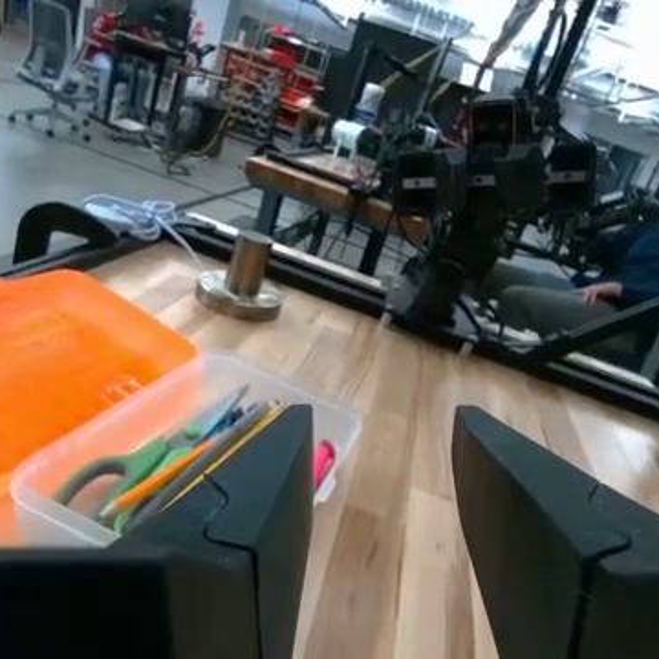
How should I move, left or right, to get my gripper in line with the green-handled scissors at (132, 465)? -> Left
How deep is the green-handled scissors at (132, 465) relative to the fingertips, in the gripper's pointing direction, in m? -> About 0.193 metres
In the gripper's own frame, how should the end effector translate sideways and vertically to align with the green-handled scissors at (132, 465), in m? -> Left 0.127 metres, down 0.129 metres
